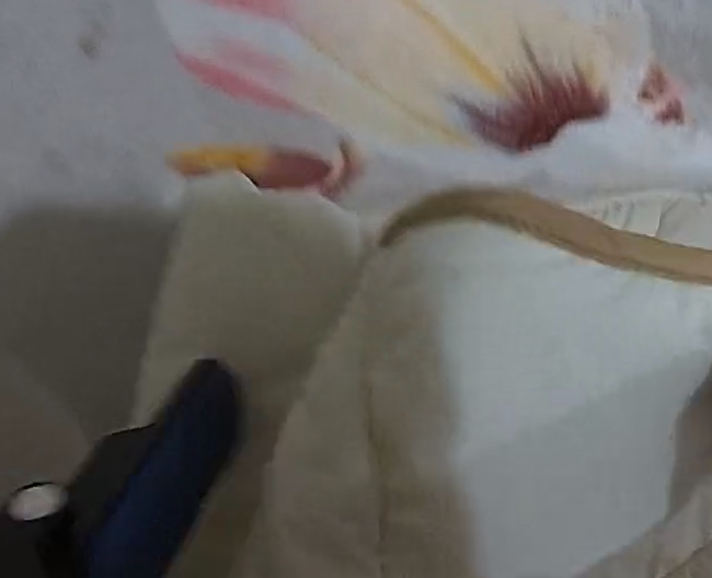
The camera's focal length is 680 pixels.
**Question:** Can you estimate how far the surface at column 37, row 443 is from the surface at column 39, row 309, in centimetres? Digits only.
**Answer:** 3.4

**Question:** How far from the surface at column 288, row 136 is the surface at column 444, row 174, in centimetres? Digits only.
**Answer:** 4.8

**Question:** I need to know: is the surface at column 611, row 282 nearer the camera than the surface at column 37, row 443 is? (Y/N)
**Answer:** Y

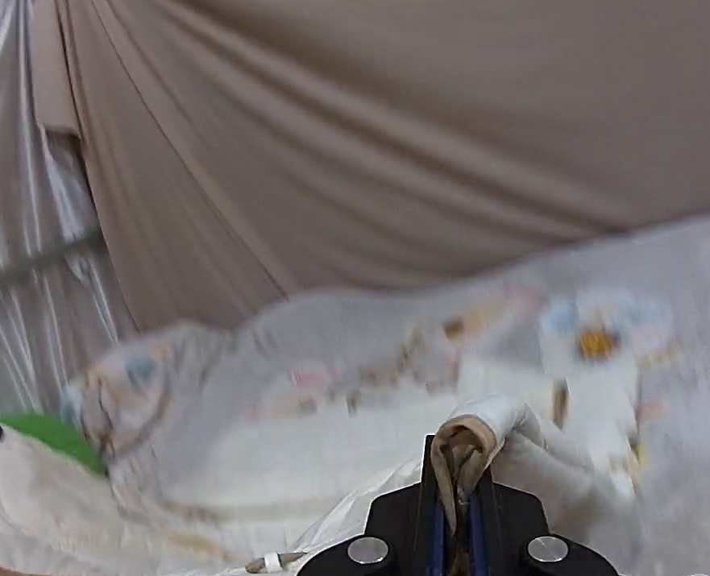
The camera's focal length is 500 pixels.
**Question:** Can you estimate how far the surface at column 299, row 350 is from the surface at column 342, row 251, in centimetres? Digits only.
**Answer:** 18.7

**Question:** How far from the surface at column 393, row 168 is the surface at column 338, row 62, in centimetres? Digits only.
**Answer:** 18.7

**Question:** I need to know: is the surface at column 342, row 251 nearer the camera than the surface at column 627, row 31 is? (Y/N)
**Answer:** N

